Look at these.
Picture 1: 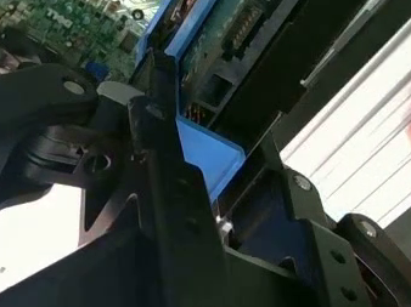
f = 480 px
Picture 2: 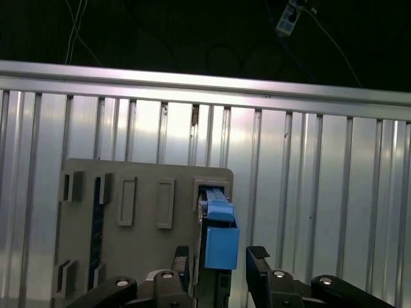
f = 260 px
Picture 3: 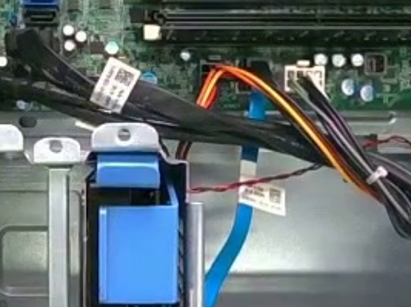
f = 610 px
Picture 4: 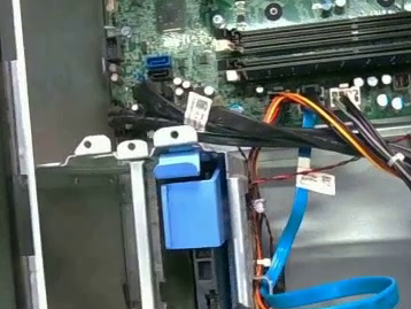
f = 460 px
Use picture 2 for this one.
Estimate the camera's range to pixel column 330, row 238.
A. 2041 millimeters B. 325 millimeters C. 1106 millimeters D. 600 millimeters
B. 325 millimeters
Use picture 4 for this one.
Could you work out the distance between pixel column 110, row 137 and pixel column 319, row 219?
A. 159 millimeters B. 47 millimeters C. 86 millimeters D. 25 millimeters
A. 159 millimeters
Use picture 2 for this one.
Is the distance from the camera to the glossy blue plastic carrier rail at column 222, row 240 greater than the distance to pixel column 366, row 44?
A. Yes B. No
B. No
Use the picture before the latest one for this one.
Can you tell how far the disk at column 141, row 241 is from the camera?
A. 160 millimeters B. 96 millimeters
A. 160 millimeters
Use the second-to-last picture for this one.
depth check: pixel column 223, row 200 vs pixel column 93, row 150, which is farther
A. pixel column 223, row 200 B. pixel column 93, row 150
A. pixel column 223, row 200
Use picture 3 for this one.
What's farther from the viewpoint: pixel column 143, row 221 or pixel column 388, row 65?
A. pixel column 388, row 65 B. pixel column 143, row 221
A. pixel column 388, row 65
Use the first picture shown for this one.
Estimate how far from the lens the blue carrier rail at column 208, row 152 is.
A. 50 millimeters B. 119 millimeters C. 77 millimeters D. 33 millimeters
B. 119 millimeters
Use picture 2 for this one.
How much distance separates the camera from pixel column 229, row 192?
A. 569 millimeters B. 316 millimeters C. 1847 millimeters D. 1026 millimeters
B. 316 millimeters
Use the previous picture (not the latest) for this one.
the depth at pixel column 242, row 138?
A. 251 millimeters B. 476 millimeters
A. 251 millimeters
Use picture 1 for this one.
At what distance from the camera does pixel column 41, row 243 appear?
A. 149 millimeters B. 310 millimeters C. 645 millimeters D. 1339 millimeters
C. 645 millimeters
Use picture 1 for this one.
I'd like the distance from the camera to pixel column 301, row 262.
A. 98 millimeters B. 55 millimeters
A. 98 millimeters
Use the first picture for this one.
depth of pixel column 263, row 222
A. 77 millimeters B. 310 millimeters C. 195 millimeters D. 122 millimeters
D. 122 millimeters
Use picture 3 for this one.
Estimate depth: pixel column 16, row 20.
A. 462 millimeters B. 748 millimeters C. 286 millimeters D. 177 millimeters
C. 286 millimeters
